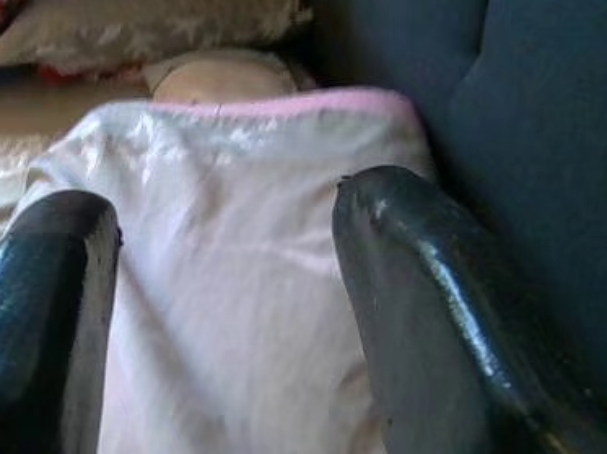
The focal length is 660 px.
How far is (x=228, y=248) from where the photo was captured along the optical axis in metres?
0.451

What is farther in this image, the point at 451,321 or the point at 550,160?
the point at 550,160

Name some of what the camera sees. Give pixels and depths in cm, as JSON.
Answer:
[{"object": "blanket", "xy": [225, 318], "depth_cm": 39.2}]

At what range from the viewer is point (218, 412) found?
0.328m

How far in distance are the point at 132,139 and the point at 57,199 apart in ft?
1.754

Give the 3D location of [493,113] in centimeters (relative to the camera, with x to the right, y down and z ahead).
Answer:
(14.1, -8.4, 51.6)

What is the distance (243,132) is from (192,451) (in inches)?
13.80

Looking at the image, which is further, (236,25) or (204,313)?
(236,25)

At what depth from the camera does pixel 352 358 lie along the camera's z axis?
0.357 metres

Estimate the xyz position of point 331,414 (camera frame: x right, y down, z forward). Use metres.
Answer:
(0.014, 0.095, 0.326)

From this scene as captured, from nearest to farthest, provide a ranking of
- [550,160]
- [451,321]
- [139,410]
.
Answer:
[451,321] → [139,410] → [550,160]

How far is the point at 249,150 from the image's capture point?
21.88 inches

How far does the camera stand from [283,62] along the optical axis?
3.018 feet

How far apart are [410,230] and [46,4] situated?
847mm

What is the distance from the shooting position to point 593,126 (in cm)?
42.0

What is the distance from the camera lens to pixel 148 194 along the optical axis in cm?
51.9

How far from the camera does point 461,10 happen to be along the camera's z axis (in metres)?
0.539

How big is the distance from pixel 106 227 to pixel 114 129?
55.0 centimetres
